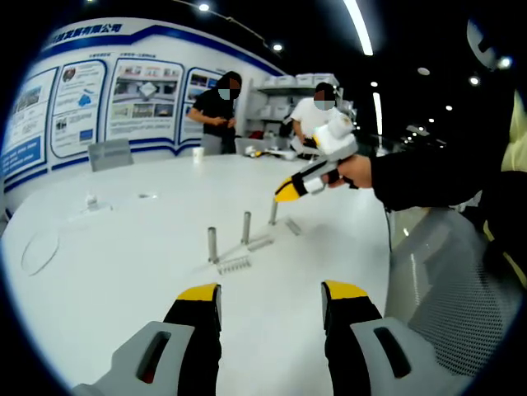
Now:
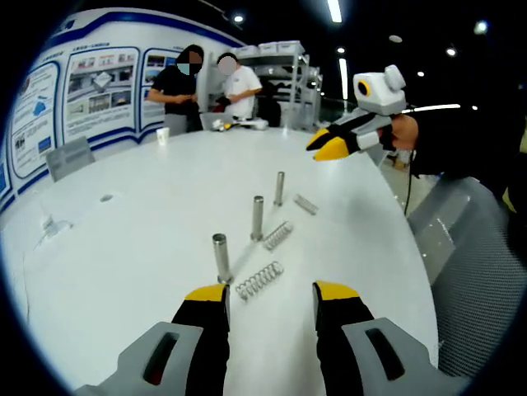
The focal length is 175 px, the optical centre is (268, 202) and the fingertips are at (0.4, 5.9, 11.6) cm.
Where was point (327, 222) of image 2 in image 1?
[309, 242]
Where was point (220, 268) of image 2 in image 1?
[210, 250]
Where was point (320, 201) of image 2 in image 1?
[307, 226]
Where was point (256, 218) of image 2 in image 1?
[245, 228]
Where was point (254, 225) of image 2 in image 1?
[244, 233]
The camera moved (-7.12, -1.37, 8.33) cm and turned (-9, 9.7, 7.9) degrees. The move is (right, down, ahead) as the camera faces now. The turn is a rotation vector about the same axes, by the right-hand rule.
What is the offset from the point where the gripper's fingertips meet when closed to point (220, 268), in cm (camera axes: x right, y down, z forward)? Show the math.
In image 1: (210, 250)
Lens distortion: small
With the camera's turn undone = (210, 250) rotated by (9, -9.7, -7.9) degrees = (183, 234)
Disparity in x = 183 - 220 = -37 px
Pixels from centre = 183 - 268 = -85 px
Depth = (focal length · move right - pixels from centre · move ahead) / disparity = (175 · (-7.12) - (-85) · 8.33) / (-37) = (-1246 - (-708.05)) / (-37) = -537.95 / (-37) = 14.5 cm
Right of the camera ≈ -4.3 cm
Down from the camera ≈ 6.0 cm
From the fingertips = (right, down, depth) - fingertips = (-4.3, 6.0, 14.5) - (0.4, 5.9, 11.6) = (-4.7, 0.1, 2.9) cm
If I closed now, would that point be between the fingertips? no
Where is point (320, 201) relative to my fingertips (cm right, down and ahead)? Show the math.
In image 1: (307, 226)
Lens distortion: small
With the camera's turn undone = (307, 226) rotated by (9, -9.7, -7.9) degrees = (278, 195)
Disparity in x = 278 - 320 = -42 px
Pixels from centre = 278 - 268 = 10 px
Depth = (focal length · move right - pixels from centre · move ahead) / disparity = (175 · (-7.12) - 10 · 8.33) / (-42) = (-1246 - 83.3) / (-42) = -1329.3 / (-42) = 31.6 cm
Right of the camera ≈ 9.8 cm
Down from the camera ≈ -0.2 cm
From the fingertips = (right, down, depth) - fingertips = (9.8, -0.2, 31.6) - (0.4, 5.9, 11.6) = (9.4, -6.1, 20.0) cm
If I closed now, would that point be between the fingertips? no
